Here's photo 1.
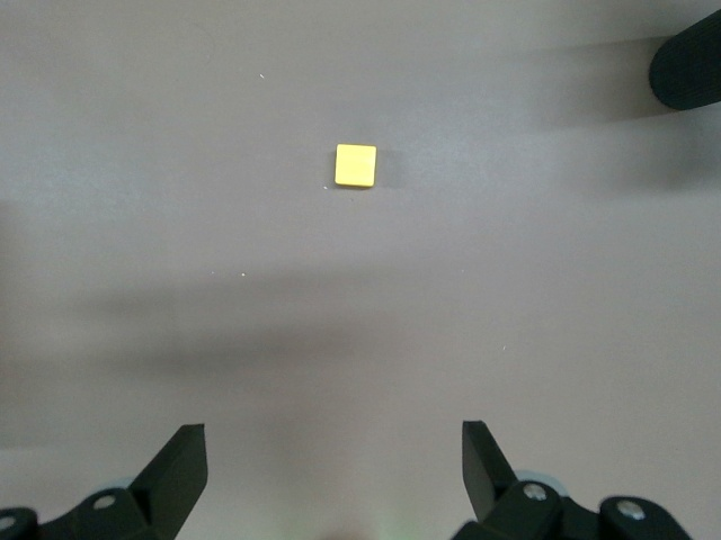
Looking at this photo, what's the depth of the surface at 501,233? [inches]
23.9 inches.
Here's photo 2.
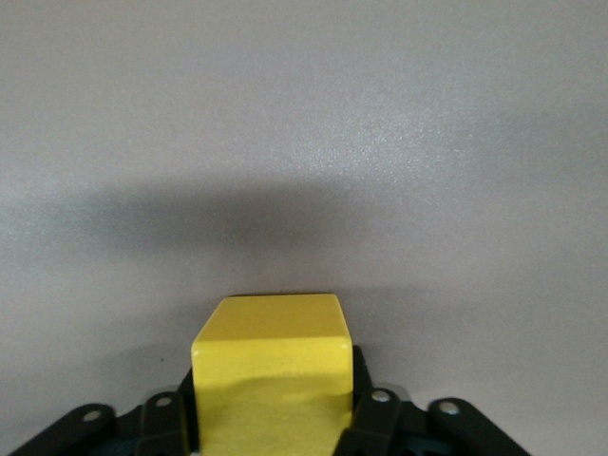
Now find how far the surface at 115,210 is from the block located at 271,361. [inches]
3.8 inches.
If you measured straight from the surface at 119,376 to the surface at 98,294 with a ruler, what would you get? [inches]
1.5 inches.
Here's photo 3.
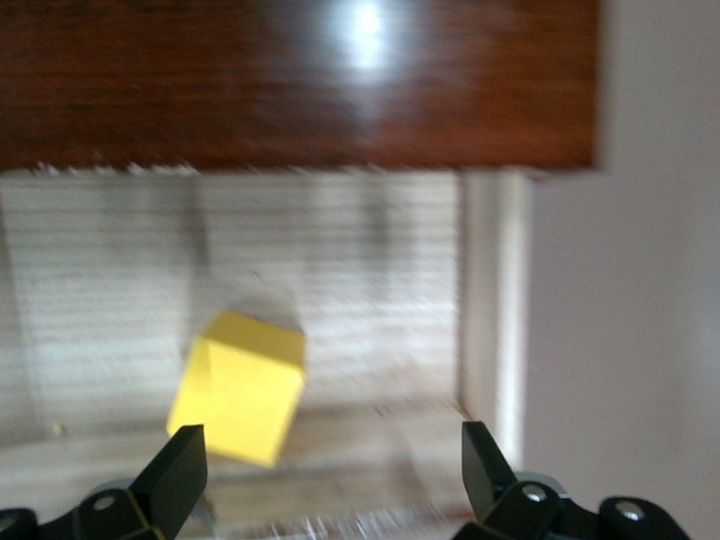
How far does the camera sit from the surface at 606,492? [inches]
15.8 inches.
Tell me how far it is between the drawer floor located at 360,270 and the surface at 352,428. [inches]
3.5 inches.
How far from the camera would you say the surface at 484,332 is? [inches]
8.8 inches.
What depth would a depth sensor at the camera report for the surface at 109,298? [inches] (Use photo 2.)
6.3 inches.
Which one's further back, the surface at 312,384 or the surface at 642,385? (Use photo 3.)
The surface at 642,385.
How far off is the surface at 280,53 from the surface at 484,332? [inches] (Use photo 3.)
6.2 inches.
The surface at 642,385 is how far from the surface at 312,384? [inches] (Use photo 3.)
12.5 inches.
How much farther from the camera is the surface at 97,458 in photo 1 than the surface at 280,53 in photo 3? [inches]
21.8 inches.
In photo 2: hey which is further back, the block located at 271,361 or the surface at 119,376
The surface at 119,376.
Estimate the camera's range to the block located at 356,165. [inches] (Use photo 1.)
22.0 inches.
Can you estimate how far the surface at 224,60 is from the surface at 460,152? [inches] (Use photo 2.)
4.1 inches.
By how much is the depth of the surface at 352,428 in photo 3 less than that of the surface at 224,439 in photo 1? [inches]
17.0 inches.
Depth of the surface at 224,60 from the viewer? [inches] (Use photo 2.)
5.9 inches.
